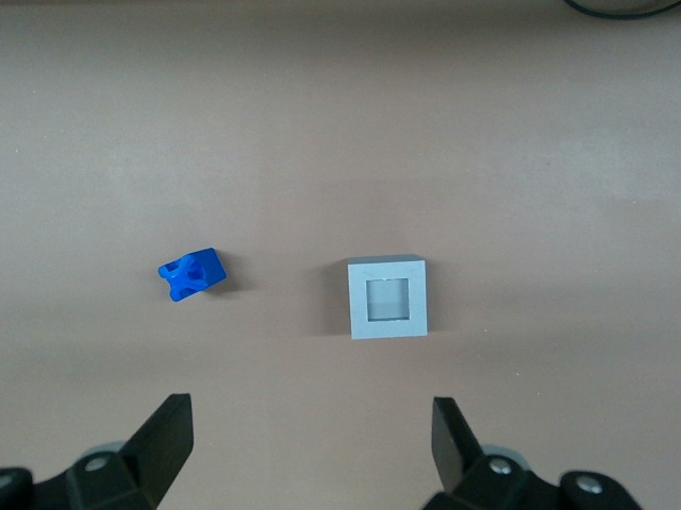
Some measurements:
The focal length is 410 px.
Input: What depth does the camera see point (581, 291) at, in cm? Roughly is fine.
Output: approx. 56 centimetres
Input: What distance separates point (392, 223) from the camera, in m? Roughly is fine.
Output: approx. 0.55 metres
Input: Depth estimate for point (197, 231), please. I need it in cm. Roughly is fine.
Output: approx. 55 centimetres
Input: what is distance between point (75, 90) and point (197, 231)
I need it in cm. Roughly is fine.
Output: approx. 24 centimetres
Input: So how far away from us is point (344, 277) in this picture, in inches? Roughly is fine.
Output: approx. 22 inches
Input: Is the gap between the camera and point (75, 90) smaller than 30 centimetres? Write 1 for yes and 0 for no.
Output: 0
